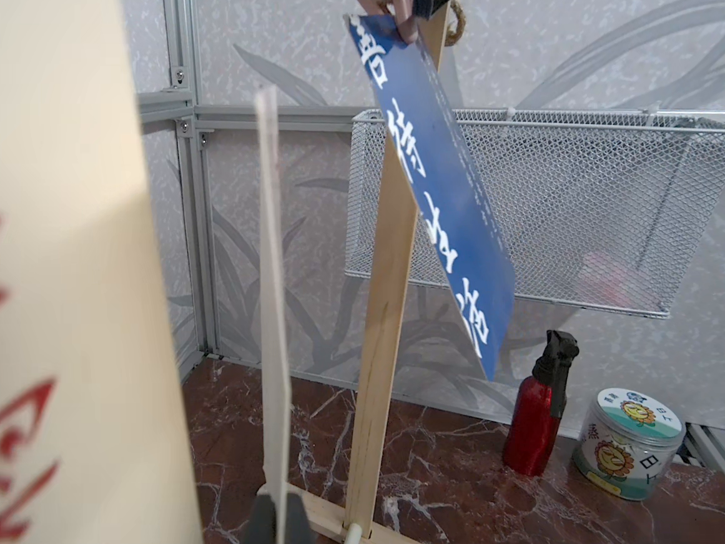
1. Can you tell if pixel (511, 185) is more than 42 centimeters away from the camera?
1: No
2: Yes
2
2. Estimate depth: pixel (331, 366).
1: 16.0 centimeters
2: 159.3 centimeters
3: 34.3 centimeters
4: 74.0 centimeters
4
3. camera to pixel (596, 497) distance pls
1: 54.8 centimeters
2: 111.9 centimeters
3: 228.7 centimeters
1
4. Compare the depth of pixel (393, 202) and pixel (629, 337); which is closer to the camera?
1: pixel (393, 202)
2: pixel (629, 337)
1
